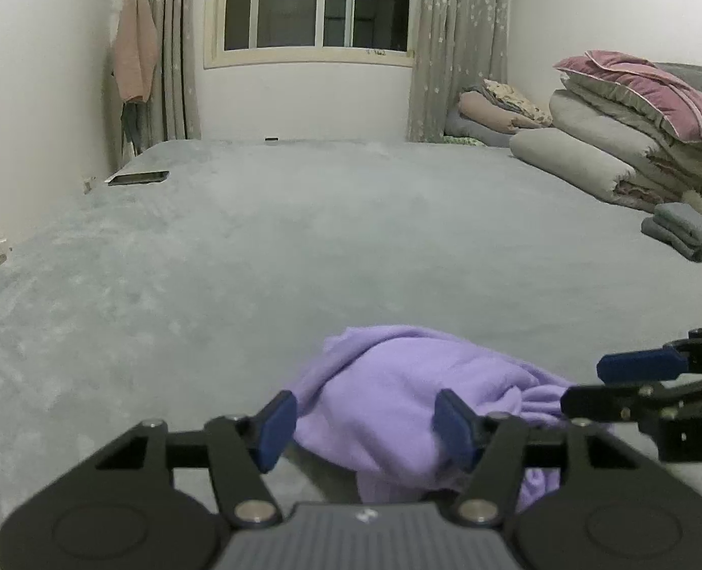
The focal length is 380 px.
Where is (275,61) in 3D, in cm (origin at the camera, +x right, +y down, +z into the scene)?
(-52.1, -150.9, 218.1)

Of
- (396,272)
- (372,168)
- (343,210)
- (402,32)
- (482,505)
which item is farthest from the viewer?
(402,32)

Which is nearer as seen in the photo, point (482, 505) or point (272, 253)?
point (482, 505)

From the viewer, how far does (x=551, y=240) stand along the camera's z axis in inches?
21.83

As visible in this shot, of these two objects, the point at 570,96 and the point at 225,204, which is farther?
the point at 570,96

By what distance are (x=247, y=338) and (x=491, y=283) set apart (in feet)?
0.891

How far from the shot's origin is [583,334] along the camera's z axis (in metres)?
0.325

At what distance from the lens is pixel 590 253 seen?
1.716ft

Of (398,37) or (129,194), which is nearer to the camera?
(129,194)

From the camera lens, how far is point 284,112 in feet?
7.629

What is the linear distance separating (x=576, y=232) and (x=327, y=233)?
45.8 centimetres

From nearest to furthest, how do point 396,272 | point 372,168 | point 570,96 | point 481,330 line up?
point 481,330, point 396,272, point 372,168, point 570,96

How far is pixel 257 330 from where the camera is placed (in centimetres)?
31.8

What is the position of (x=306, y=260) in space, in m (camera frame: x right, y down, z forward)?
(-0.053, -0.030, 0.446)

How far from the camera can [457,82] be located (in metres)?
2.297

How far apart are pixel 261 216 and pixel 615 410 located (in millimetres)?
547

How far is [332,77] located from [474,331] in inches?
96.55

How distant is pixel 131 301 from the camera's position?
0.349 metres

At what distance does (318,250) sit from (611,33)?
224.2cm

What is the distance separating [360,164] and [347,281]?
65.6 centimetres

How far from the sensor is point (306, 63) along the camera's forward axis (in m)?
2.208

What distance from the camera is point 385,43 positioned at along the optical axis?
7.703ft

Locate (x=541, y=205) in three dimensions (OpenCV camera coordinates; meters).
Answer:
(0.416, -0.179, 0.742)
